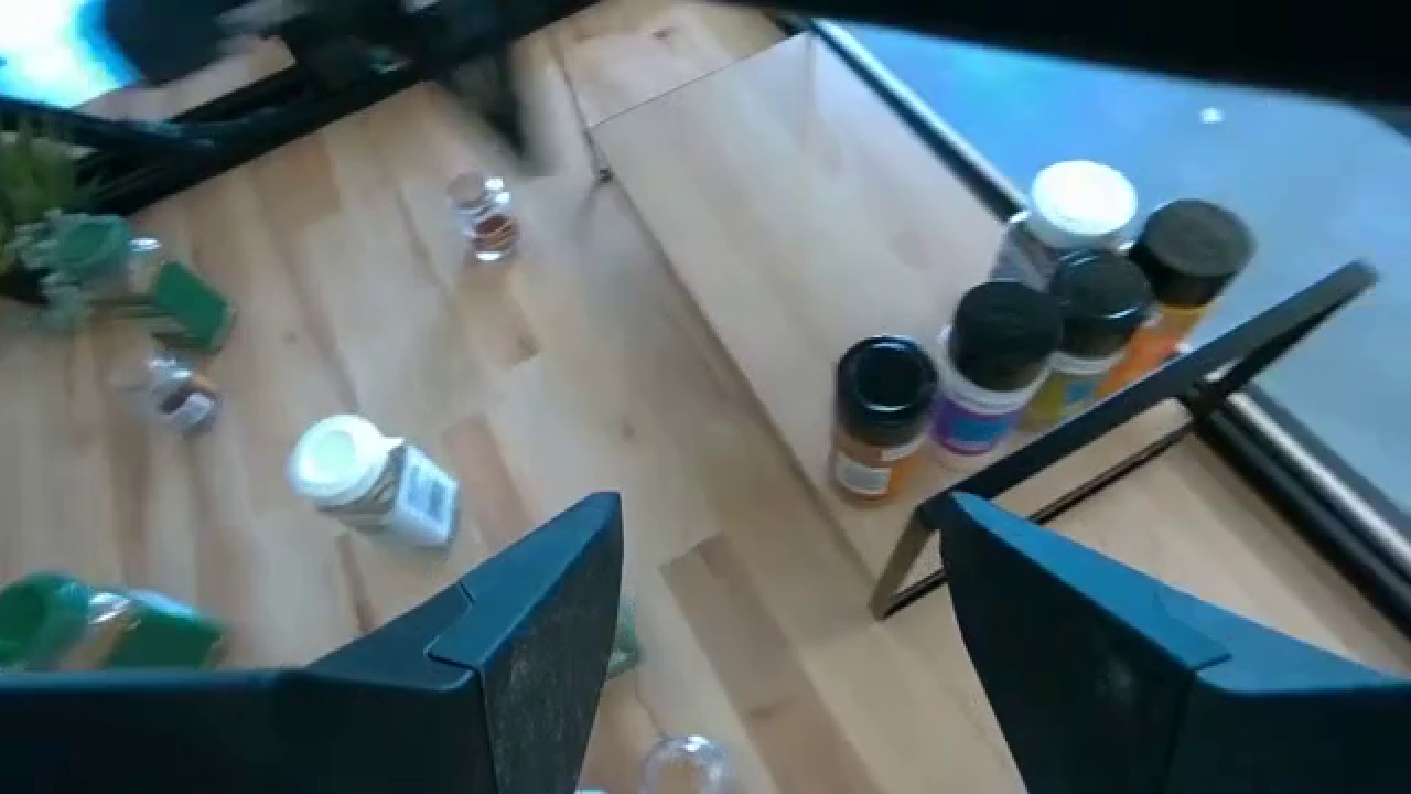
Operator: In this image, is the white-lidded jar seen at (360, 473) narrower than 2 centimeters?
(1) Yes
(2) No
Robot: 2
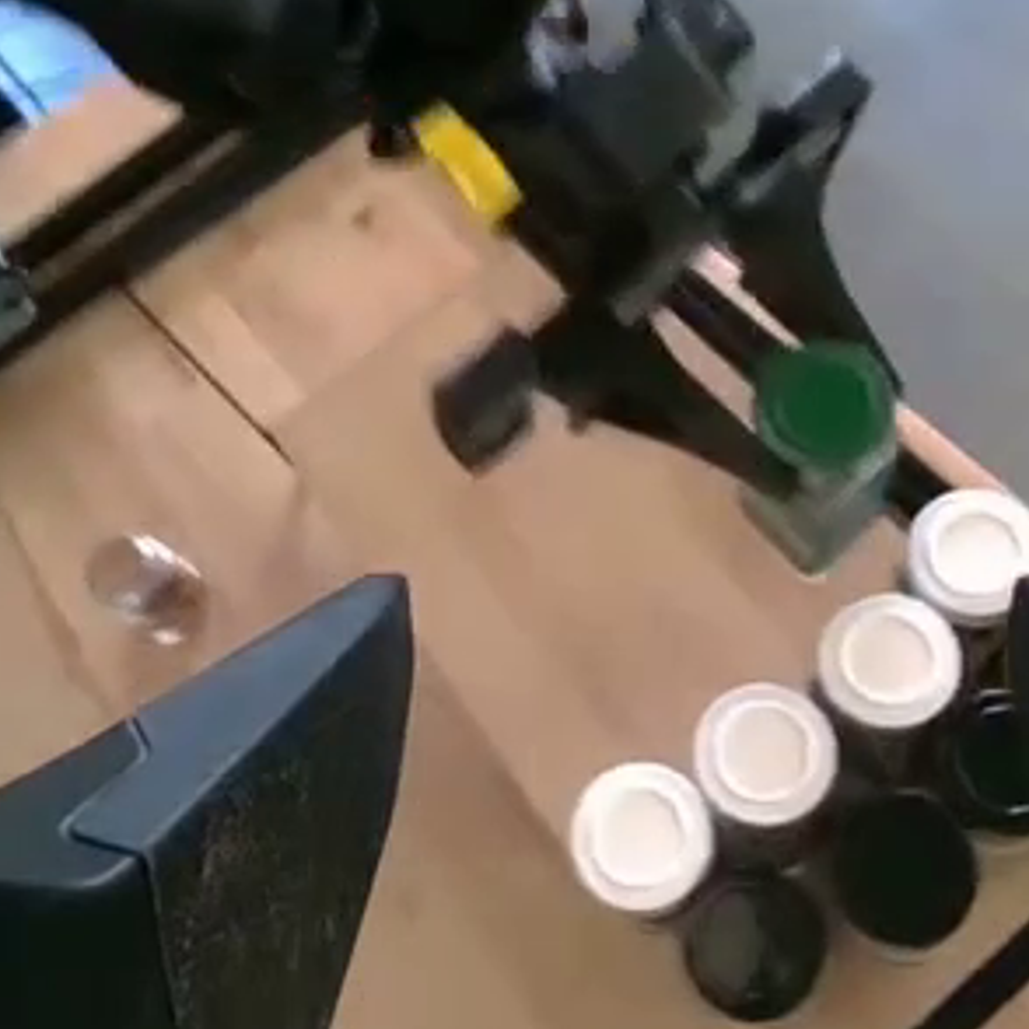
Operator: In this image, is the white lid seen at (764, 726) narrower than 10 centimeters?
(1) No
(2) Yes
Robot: 2
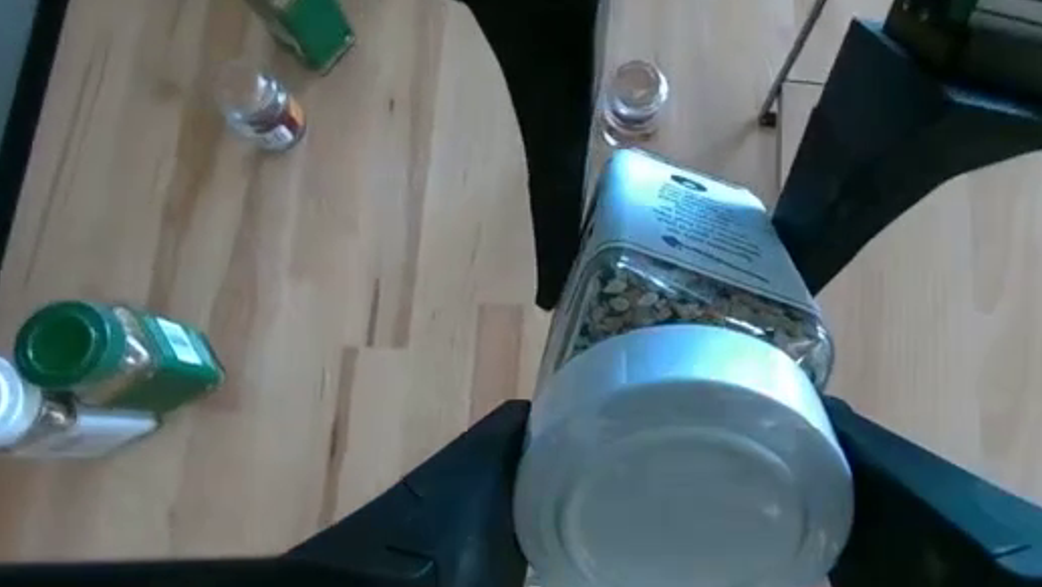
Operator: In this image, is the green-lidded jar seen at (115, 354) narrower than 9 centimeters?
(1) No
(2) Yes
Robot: 2
